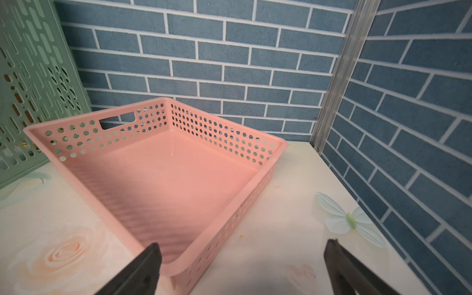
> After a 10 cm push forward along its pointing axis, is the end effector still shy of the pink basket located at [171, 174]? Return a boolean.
true
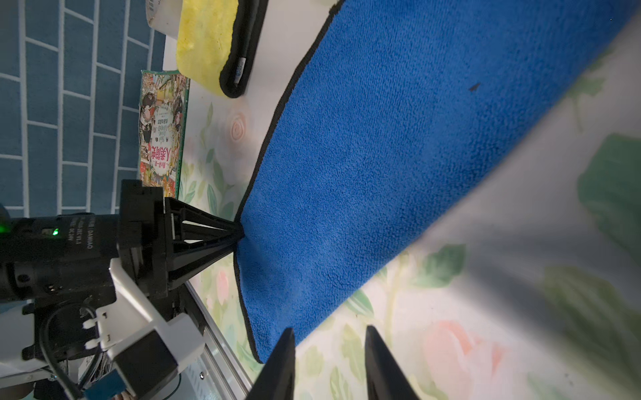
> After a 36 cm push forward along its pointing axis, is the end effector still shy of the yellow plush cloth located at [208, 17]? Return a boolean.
false
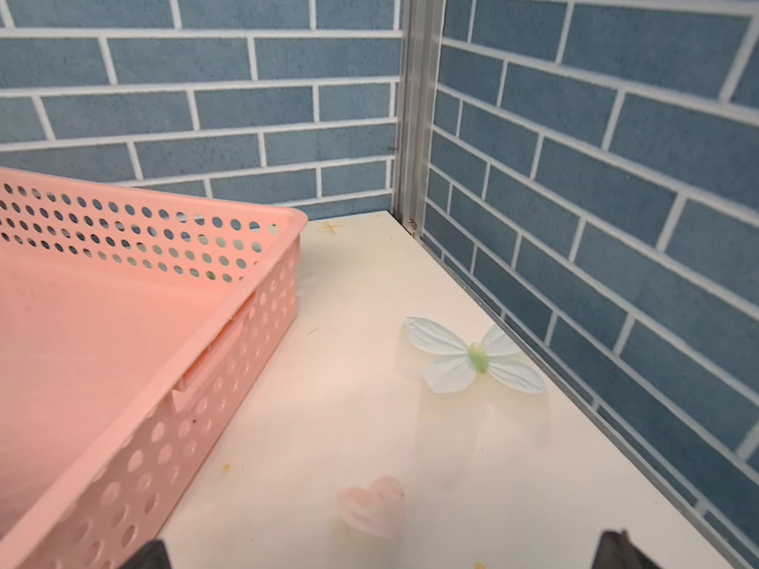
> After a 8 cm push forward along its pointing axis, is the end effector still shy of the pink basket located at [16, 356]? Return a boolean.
true
